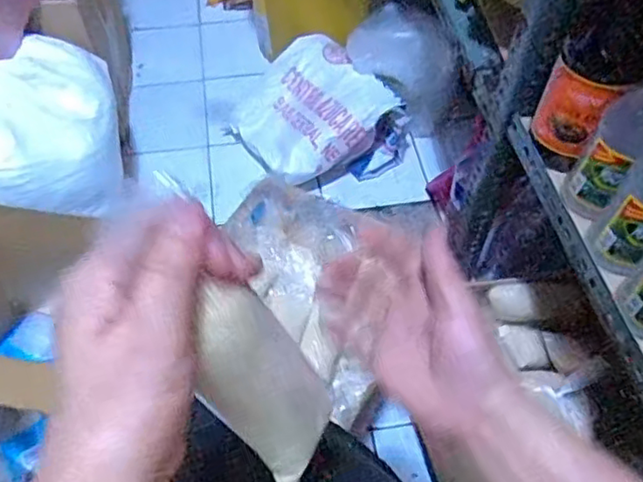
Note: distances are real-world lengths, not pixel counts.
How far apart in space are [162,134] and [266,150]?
9.82 inches

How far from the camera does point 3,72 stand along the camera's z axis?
0.869m

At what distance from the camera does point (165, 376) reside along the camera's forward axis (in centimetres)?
22.2

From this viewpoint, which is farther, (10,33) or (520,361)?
(10,33)

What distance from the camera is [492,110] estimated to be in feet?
2.530

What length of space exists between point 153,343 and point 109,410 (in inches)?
1.06

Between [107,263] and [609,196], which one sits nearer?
[107,263]

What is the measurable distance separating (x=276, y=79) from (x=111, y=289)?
1.040 metres

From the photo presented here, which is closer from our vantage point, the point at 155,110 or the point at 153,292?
the point at 153,292

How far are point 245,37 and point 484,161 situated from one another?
30.80 inches

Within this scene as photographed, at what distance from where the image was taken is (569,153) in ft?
2.115

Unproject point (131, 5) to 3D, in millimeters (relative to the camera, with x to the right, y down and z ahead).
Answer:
(-460, -570, 1496)

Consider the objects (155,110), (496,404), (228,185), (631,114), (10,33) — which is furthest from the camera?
(155,110)

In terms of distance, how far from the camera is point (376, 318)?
41.3 cm

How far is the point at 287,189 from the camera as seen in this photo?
0.895 meters

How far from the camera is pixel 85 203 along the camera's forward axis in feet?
3.055

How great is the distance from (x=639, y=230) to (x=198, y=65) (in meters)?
1.050

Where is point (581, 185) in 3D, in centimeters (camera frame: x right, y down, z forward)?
(25.5, -5.4, 61.5)

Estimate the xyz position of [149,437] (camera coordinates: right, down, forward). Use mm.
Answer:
(-61, 69, 219)

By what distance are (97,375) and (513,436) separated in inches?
9.28

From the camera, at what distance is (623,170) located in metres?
0.573

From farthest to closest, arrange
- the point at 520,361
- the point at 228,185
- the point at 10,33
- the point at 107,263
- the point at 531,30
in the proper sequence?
the point at 228,185 > the point at 10,33 > the point at 520,361 > the point at 531,30 > the point at 107,263

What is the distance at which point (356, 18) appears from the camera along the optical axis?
4.121 ft
